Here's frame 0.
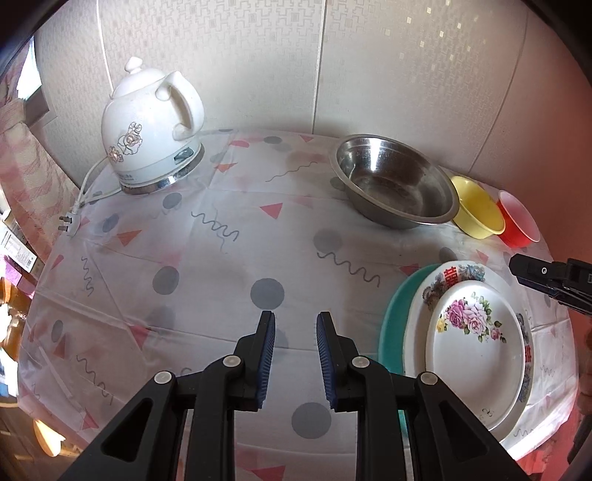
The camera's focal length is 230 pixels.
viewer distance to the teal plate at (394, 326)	17.9 centimeters
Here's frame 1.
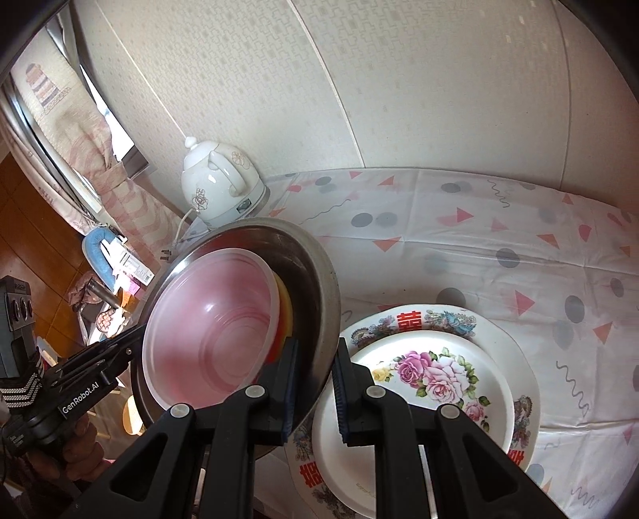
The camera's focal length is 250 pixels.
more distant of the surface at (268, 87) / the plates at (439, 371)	the surface at (268, 87)
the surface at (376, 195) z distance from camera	35.4 centimeters
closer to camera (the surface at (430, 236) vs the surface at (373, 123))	the surface at (430, 236)
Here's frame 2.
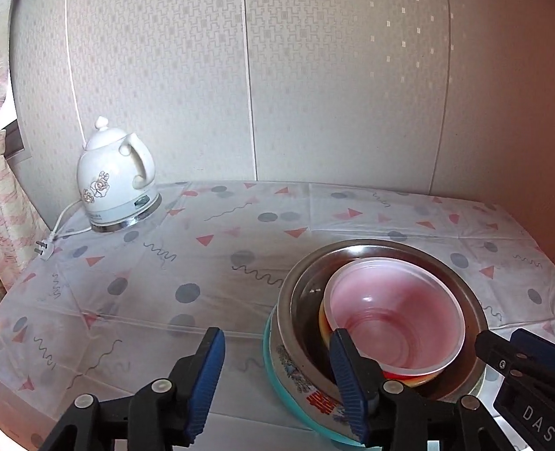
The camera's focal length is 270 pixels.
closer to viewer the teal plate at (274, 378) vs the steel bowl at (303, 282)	the teal plate
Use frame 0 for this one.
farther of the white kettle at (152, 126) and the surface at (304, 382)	the white kettle at (152, 126)
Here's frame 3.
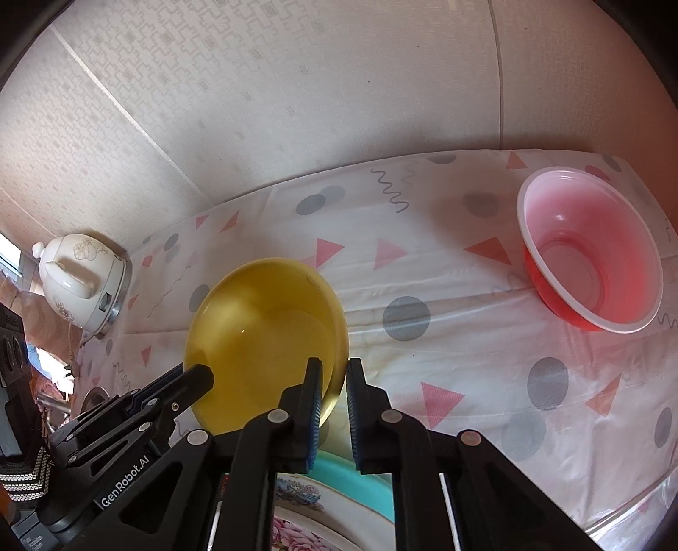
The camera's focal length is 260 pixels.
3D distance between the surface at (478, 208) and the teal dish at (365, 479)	20.7 centimeters
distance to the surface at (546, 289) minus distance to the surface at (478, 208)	-7.4 centimeters
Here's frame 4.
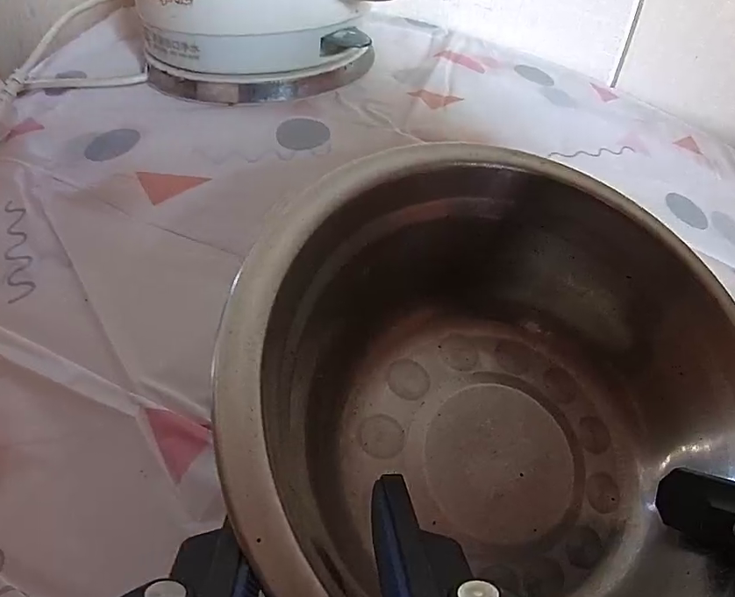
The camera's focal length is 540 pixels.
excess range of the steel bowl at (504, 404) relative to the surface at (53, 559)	4.9 centimeters
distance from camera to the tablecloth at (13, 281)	19.3 centimeters
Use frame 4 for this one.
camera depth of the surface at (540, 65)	37.8 centimeters
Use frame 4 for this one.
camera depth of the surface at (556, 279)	18.3 centimeters
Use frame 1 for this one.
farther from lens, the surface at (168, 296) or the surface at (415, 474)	the surface at (168, 296)
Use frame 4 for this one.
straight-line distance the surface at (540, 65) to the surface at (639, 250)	26.7 centimeters
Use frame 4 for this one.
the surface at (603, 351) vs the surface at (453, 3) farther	the surface at (453, 3)
